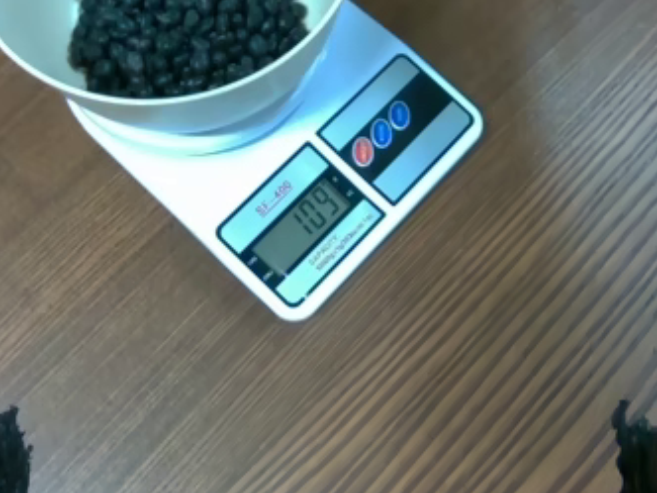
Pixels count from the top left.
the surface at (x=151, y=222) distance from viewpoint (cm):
34.2
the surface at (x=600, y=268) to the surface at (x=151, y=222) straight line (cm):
23.9
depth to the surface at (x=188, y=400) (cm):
31.8
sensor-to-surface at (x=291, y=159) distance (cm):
32.7
